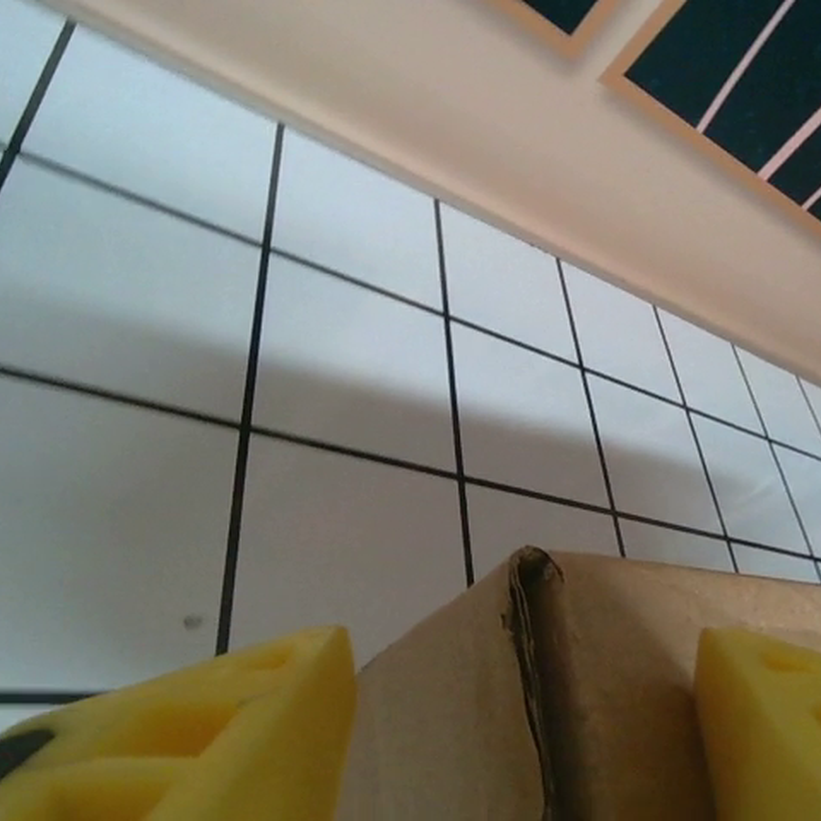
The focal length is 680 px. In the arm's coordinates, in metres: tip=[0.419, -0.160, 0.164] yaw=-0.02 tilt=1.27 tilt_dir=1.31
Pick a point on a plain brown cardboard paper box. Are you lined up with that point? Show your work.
Plain brown cardboard paper box: at (585, 744)
Where the gripper would land if it went straight down: (521, 660)
Gap right in the image ≈ 0.001 m
Gap up in the image ≈ -0.013 m
Image right, in the arm's axes = (cos(yaw), sin(yaw)) = (cos(-0.02), sin(-0.02)) = (1.000, -0.020)
Image up, in the arm's axes = (-sin(yaw), cos(yaw)) = (0.020, 1.000)
Move = gap right * image right + gap up * image up = 0.001 * (1.000, -0.020) + (-0.013) * (0.020, 1.000) = (0.001, -0.013) m
New position = tip + move = (0.419, -0.160) + (0.001, -0.013) = (0.420, -0.173) m
Distance to move = sqrt(0.001^2 + (-0.013)^2) = 0.013 m
Lined up (within 0.02 m)? 0.013 < 0.02, so yes
